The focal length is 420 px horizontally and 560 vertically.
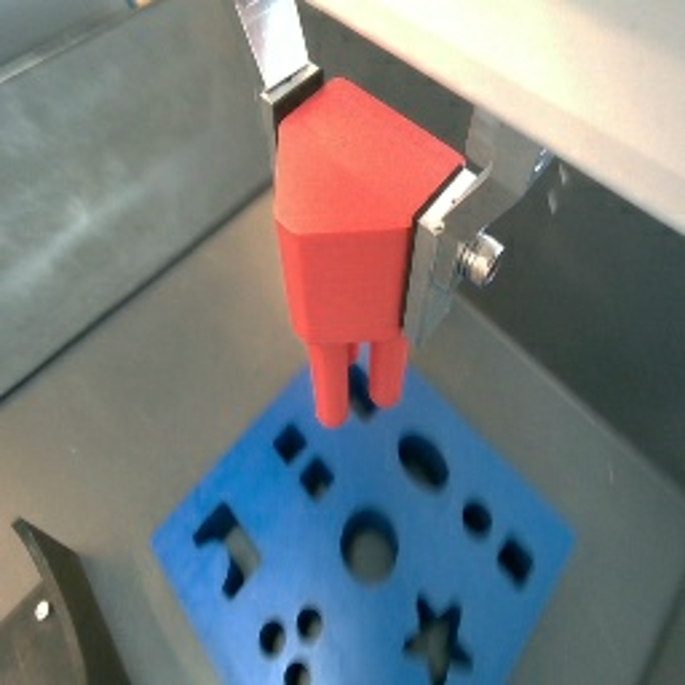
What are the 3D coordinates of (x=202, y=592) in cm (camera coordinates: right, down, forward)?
(-9.6, 13.5, 29.8)

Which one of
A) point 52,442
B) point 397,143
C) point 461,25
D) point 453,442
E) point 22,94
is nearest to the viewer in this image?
point 461,25

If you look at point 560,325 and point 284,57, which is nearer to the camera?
point 284,57

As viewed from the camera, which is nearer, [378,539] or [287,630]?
[287,630]

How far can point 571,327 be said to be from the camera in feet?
1.229

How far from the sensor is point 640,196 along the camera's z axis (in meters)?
0.063

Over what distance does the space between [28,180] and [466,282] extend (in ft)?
1.621

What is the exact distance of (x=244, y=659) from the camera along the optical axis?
10.99 inches

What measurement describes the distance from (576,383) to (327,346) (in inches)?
13.61

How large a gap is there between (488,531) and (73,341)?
1.470ft

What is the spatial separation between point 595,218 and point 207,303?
1.258 feet

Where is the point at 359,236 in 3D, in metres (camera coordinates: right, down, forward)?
(0.006, -0.020, 0.108)

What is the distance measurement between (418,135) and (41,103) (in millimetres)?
531

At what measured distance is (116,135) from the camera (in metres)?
0.498

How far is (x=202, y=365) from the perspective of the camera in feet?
1.452

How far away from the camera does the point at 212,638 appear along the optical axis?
0.936 feet

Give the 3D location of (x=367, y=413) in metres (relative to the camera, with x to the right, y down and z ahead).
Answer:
(0.031, 0.051, 0.396)

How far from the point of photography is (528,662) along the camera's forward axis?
312mm

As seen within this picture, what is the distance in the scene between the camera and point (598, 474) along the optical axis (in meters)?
0.371

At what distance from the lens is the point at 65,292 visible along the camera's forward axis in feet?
1.526

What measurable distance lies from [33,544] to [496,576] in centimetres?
33.6

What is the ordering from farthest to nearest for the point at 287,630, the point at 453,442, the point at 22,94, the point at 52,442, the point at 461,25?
the point at 22,94
the point at 52,442
the point at 453,442
the point at 287,630
the point at 461,25

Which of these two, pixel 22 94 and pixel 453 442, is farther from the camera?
pixel 22 94
